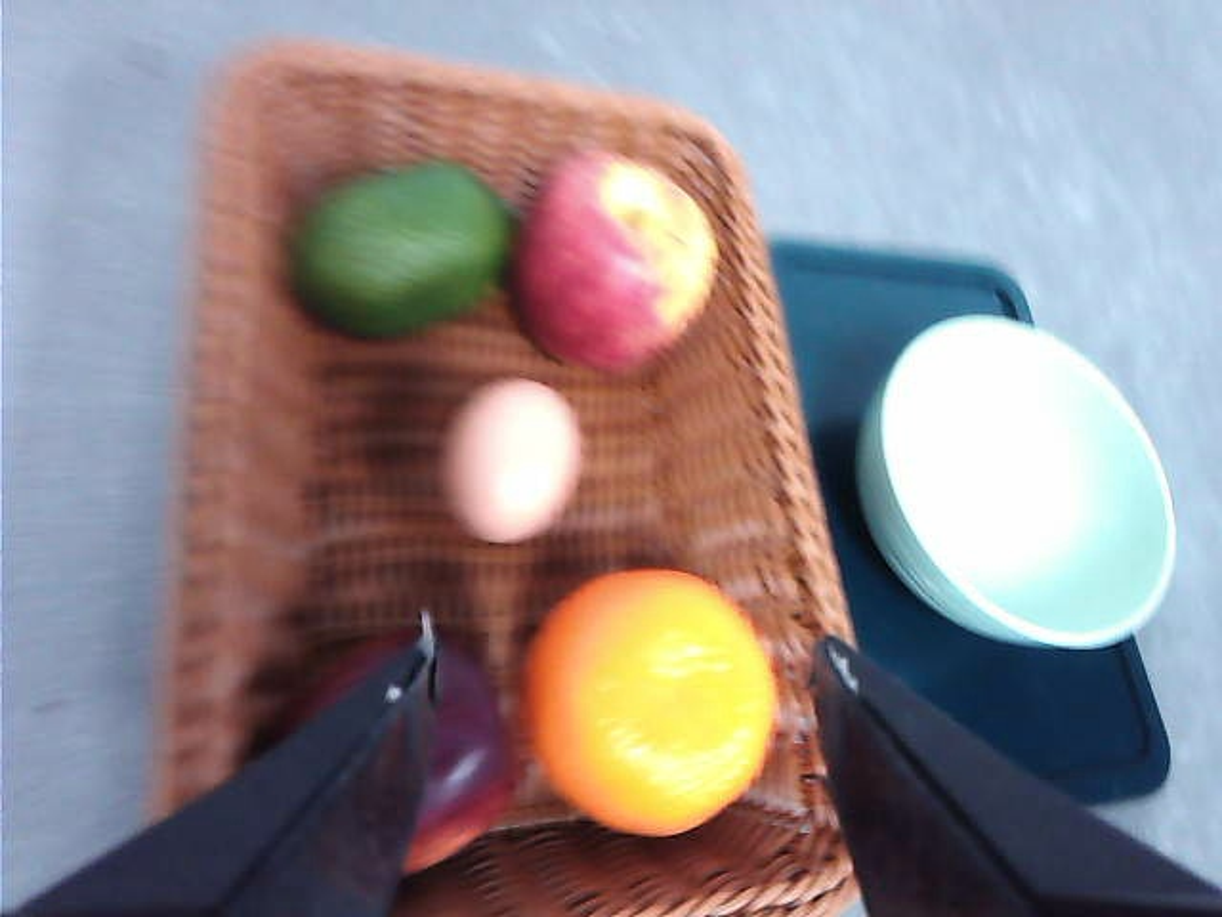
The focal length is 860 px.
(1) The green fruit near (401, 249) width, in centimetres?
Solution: 5.2 centimetres
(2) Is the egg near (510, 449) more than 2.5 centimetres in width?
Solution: yes
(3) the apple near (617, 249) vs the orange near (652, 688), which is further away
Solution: the apple
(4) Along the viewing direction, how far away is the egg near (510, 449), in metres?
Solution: 0.288 metres
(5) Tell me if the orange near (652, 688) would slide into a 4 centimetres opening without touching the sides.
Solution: no
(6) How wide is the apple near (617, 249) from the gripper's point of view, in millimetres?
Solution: 70 millimetres
